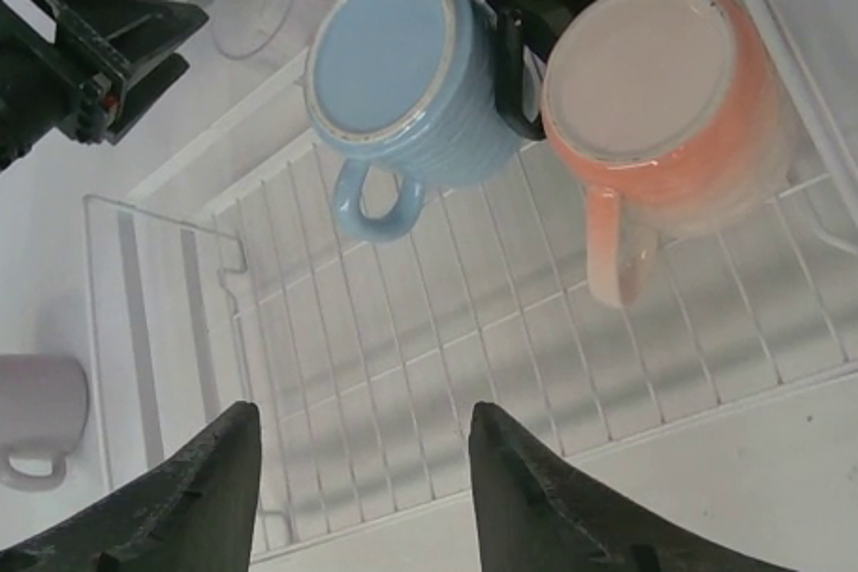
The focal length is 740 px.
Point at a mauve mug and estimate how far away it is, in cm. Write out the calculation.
Pixel: (21, 414)
Edge pixels: (20, 354), (20, 490)
Span in the image = 490 - 354 = 136 px
Actual span ≈ 12.2 cm
Depth = focal length * actual span / span in the image = 740 * 12.2 / 136 = 66.4 cm
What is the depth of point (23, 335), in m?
0.786
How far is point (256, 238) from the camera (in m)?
0.582
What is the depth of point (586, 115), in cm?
28.3
